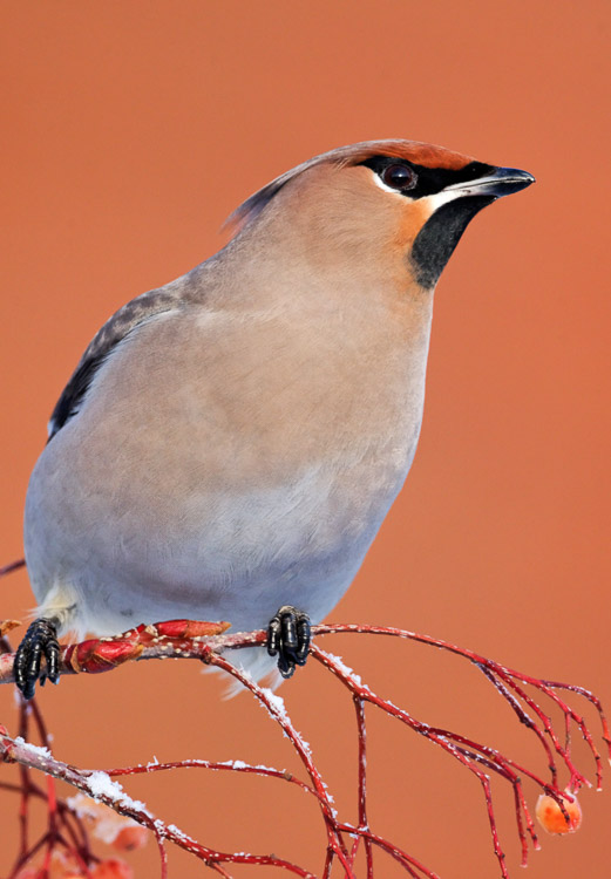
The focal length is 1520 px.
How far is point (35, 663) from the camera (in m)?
0.270
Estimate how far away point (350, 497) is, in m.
0.282
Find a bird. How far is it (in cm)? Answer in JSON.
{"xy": [250, 411], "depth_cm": 27.3}
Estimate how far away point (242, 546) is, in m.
0.277
